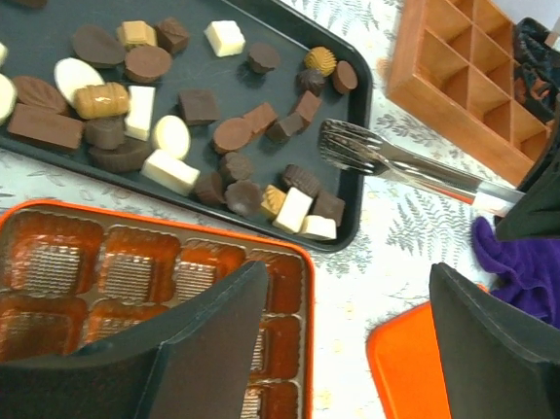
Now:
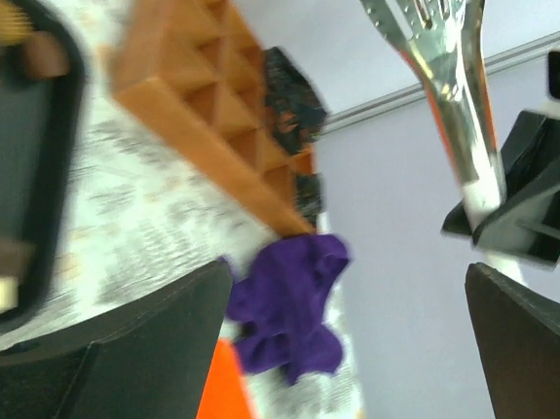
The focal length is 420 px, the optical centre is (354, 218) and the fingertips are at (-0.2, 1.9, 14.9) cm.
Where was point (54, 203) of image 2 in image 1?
[356, 174]
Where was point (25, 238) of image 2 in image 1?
[339, 197]
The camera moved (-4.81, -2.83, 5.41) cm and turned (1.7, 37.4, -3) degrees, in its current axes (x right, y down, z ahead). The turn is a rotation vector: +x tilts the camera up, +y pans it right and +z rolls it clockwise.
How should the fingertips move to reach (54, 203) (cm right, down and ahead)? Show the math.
In image 1: (356, 174)
Lens distortion: small
With the camera's turn undone = (356, 174) rotated by (-1.7, -37.4, 3) degrees = (40, 169)
Shift in y = 169 - 203 = -34 px
Pixels from centre = 169 - 218 = -49 px
Depth = (focal length * move down - pixels from centre * move ahead) / shift = (420 * (-2.83) - (-49) * 5.41) / (-34) = (-1188.6 - (-265.09)) / (-34) = -923.51 / (-34) = 27.2 cm
Right of the camera ~ -19.7 cm
Down from the camera ~ -1.0 cm
From the fingertips = (right, down, depth) - fingertips = (-19.7, -1.0, 27.2) - (-0.2, 1.9, 14.9) = (-19.5, -2.9, 12.3) cm
Between the fingers? no
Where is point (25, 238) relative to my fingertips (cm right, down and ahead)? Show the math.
In image 1: (339, 197)
Lens distortion: small
With the camera's turn undone = (339, 197) rotated by (-1.7, -37.4, 3) degrees = (10, 196)
Shift in y = 196 - 238 = -42 px
Pixels from centre = 196 - 218 = -22 px
Depth = (focal length * move down - pixels from centre * move ahead) / shift = (420 * (-2.83) - (-22) * 5.41) / (-42) = (-1188.6 - (-119.02)) / (-42) = -1069.58 / (-42) = 25.5 cm
Right of the camera ~ -20.3 cm
Down from the camera ~ 1.2 cm
From the fingertips = (right, down, depth) - fingertips = (-20.3, 1.2, 25.5) - (-0.2, 1.9, 14.9) = (-20.1, -0.7, 10.6) cm
Between the fingers? no
